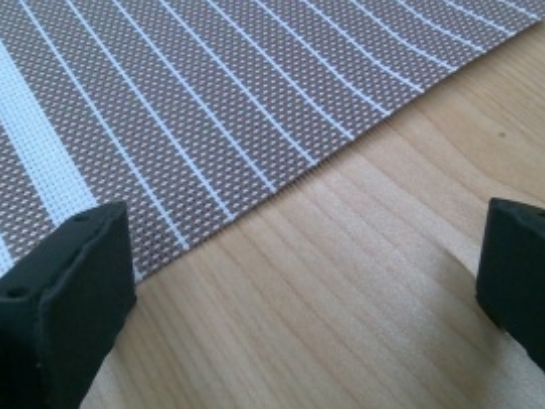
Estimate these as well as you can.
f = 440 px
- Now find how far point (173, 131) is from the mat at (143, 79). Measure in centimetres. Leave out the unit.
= 2.5
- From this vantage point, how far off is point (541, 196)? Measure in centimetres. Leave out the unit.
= 12.7
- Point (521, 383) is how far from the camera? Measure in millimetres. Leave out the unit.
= 104
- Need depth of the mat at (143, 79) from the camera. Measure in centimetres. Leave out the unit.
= 14.3
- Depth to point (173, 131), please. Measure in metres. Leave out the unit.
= 0.134
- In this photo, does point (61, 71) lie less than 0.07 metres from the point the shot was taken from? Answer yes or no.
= no
